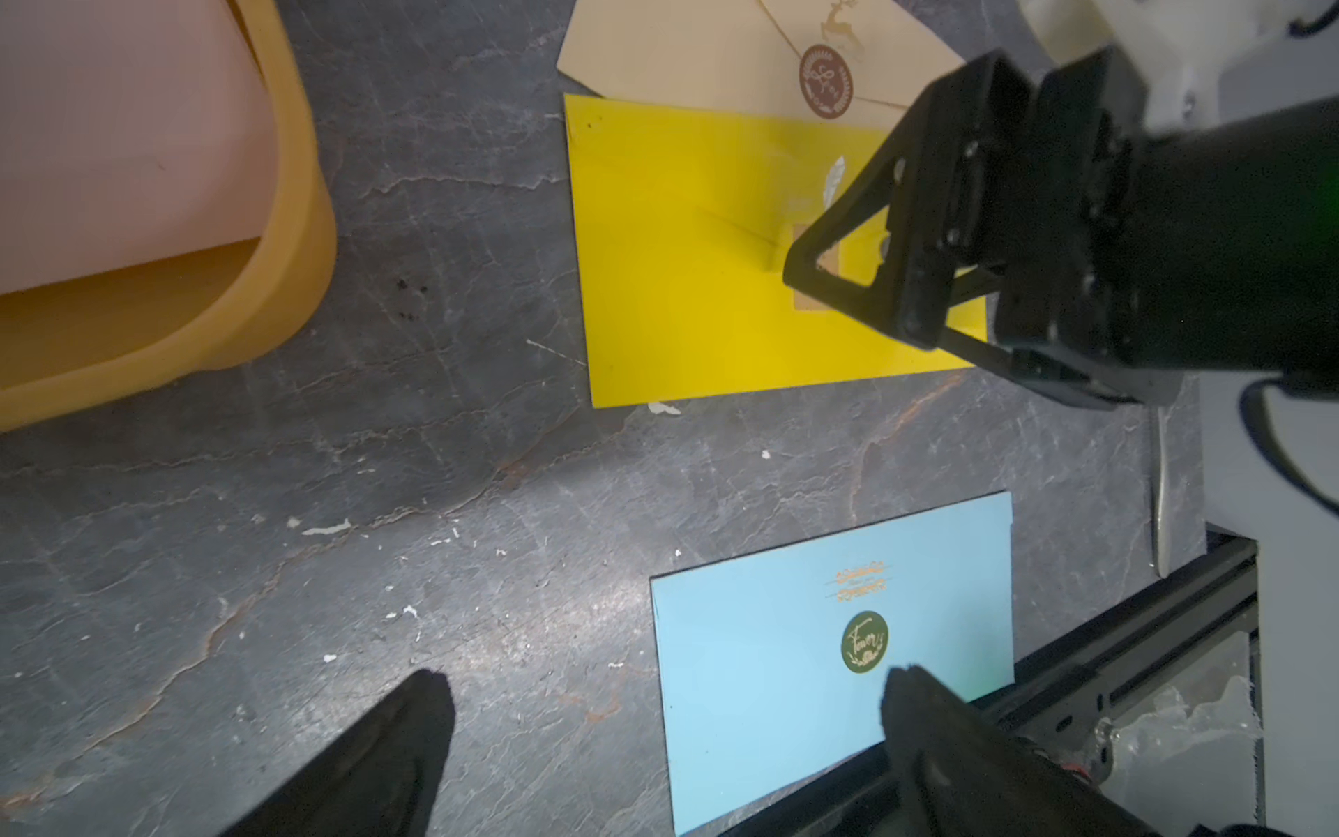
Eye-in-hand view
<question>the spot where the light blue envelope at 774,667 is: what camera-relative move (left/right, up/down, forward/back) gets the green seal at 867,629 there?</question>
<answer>left: 5.2 centimetres, down: 0.9 centimetres and back: 1.8 centimetres</answer>
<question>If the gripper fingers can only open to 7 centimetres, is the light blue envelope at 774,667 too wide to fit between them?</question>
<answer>yes</answer>
